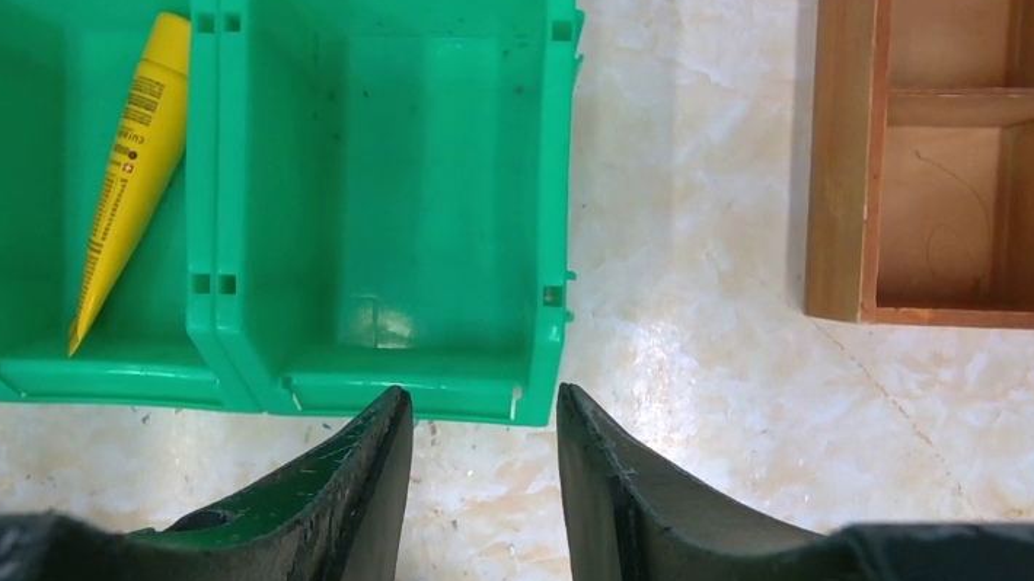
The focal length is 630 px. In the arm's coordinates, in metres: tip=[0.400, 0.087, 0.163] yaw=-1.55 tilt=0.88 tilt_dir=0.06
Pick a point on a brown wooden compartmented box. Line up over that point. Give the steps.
Brown wooden compartmented box: at (966, 208)
Spot straight below the gripper: (502, 362)
Error right in the image ~ 0.207 m
Error up in the image ~ 0.069 m
Image right, in the arm's axes = (cos(yaw), sin(yaw)) = (cos(-1.55), sin(-1.55)) = (0.021, -1.000)
Image up, in the arm's axes = (-sin(yaw), cos(yaw)) = (1.000, 0.021)
Move = error right * image right + error up * image up = 0.207 * (0.021, -1.000) + 0.069 * (1.000, 0.021) = (0.073, -0.206) m
Target = tip + move = (0.400, 0.087) + (0.073, -0.206) = (0.473, -0.119) m
Distance to move = sqrt(0.073**2 + (-0.206)**2) = 0.219 m
Lined up to begin with (within 0.02 m)? 0.219 >= 0.02, so no
